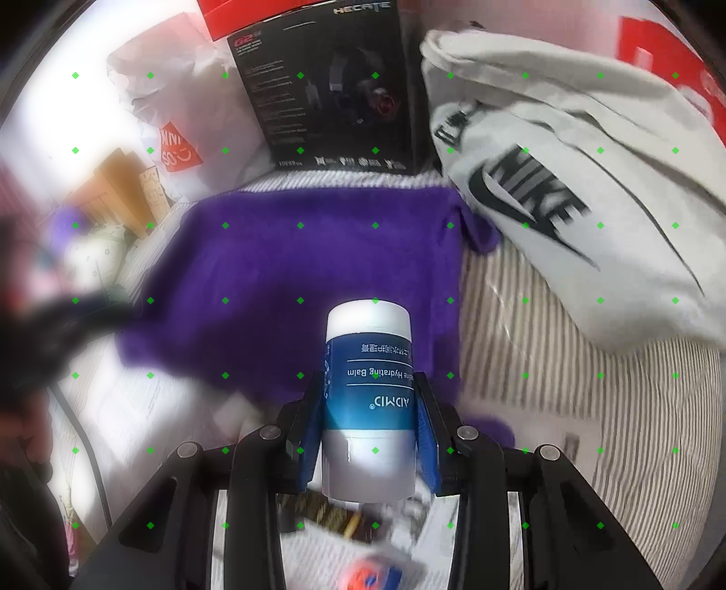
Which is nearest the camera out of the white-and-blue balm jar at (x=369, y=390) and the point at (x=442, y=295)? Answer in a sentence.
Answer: The white-and-blue balm jar at (x=369, y=390) is the nearer one.
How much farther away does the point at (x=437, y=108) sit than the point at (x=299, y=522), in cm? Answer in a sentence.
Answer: That's about 9.0 centimetres.
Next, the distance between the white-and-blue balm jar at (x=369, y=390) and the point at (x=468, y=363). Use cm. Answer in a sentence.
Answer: They're about 13.0 centimetres apart.
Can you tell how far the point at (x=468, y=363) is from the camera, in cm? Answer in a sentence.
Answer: The depth is 19.6 centimetres.
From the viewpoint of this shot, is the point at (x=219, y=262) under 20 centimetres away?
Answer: nope
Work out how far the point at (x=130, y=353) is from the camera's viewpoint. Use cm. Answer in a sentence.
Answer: I'd estimate 22.5 centimetres.
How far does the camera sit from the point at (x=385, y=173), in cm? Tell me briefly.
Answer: Roughly 32.8 centimetres from the viewpoint.
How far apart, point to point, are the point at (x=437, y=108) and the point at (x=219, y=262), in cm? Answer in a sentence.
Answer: The distance is about 30.0 centimetres.
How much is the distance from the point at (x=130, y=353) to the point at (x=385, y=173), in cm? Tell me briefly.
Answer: About 37.9 centimetres.
